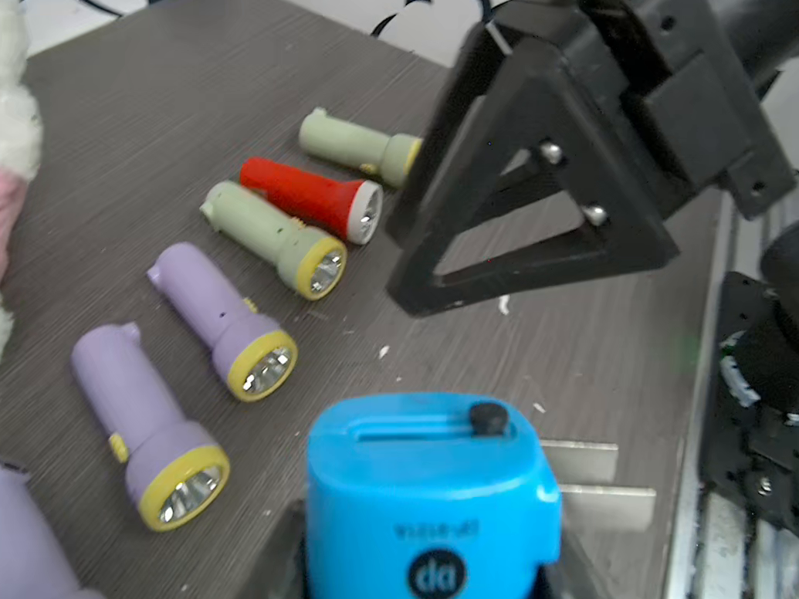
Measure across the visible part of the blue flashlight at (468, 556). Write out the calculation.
Physical size ≈ 3.5 cm
Edges: (307, 556), (557, 556)
Size in pixels = 557 − 307 = 250 px
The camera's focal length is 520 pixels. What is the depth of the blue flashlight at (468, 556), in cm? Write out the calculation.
Distance from the camera = focal length × physical size / size in pixels = 520 × 3.5 / 250 = 7.3 cm
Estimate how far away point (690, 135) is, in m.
0.118
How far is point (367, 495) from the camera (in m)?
0.067
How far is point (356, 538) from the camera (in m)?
0.068
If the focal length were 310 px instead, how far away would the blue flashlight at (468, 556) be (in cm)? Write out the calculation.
Distance from the camera = focal length × physical size / size in pixels = 310 × 3.5 / 250 = 4.3 cm
